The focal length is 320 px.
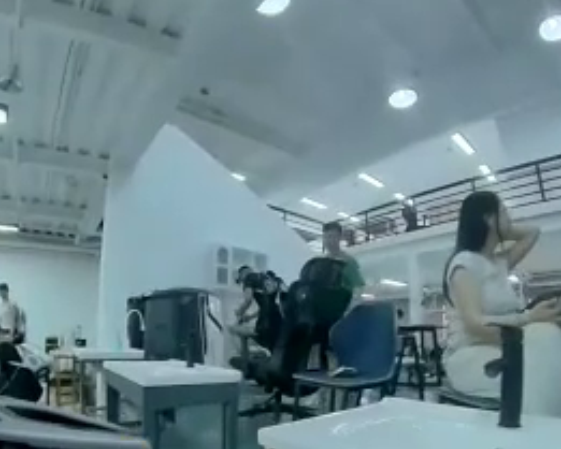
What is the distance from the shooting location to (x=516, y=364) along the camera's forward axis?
1.565 feet

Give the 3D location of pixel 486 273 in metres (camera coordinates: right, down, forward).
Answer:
(0.765, 0.148, 1.112)

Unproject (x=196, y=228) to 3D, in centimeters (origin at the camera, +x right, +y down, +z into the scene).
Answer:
(-103.8, 3.2, 399.7)

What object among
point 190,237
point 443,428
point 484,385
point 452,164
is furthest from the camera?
point 452,164

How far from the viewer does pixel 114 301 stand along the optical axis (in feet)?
9.163

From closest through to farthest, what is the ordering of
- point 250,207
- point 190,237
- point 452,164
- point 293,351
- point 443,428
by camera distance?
point 443,428 → point 293,351 → point 190,237 → point 250,207 → point 452,164

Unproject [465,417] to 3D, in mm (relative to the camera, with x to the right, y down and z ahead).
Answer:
(373, 351, 518)

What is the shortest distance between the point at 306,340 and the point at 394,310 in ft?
1.710

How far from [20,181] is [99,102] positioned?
197.7 centimetres

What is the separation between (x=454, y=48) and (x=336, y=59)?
1.912 metres

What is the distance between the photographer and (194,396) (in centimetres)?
99.8

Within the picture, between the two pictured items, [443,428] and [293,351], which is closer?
[443,428]

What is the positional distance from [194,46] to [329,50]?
3.831 metres

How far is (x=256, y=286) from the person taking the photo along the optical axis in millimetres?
3523

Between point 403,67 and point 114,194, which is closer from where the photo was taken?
point 114,194

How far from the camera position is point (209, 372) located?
43.82 inches

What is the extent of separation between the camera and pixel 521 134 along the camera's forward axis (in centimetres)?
523.3

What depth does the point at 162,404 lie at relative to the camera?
3.022 ft

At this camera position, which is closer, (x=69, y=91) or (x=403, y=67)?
(x=69, y=91)

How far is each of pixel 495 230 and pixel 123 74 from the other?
2.592m

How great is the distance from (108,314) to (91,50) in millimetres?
2223

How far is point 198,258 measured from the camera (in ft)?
12.689

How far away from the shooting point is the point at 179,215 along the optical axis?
3844 millimetres
